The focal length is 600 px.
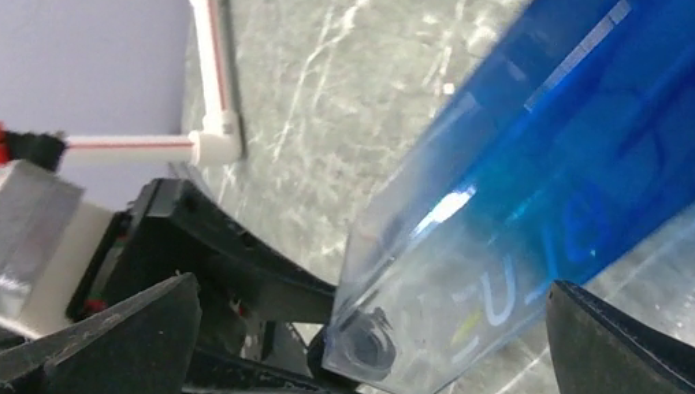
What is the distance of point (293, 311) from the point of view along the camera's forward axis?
28.1cm

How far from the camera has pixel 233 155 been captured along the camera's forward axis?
595 millimetres

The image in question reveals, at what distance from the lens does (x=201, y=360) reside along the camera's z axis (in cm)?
25.0

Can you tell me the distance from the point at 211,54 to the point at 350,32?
24.0 centimetres

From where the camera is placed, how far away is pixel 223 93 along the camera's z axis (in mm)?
597

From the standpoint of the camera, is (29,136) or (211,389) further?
(211,389)

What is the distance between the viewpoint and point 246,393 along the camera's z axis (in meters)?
0.26

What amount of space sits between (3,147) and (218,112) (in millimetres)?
390

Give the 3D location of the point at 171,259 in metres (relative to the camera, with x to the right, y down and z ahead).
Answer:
(-0.075, 0.027, 0.259)

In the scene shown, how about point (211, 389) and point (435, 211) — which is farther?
point (211, 389)

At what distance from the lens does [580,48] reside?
5.74 inches

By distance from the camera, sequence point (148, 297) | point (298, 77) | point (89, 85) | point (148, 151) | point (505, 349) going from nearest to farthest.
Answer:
point (148, 297) → point (505, 349) → point (298, 77) → point (148, 151) → point (89, 85)

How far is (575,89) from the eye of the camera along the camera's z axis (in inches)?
5.93

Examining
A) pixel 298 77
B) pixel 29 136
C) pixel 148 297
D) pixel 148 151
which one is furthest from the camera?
pixel 148 151

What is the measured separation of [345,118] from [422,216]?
238 millimetres

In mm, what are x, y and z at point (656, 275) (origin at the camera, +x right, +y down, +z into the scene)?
(117, 30, 216)

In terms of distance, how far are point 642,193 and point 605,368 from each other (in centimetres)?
8.8

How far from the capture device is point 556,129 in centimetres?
15.9

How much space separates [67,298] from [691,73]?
0.22 meters

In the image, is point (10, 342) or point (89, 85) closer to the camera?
point (10, 342)

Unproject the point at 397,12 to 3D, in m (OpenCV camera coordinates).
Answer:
(0.030, -0.110, 0.357)

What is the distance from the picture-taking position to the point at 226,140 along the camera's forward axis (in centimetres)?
58.6

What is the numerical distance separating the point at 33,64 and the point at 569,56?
2.332 feet
